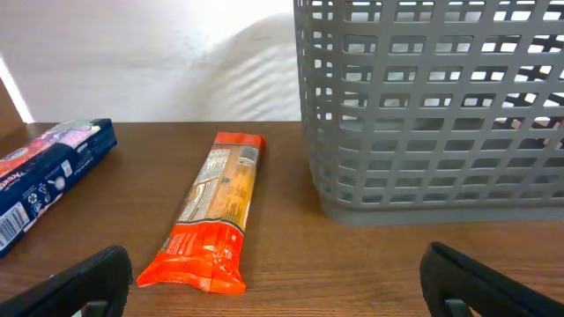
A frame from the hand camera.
sensor-to-spot at (46, 108) distance (metres):
0.612
larger camera distance the spot at (382, 150) or the spot at (441, 234):
spot at (441, 234)
depth reading for the spot at (549, 167) (metres):
0.284
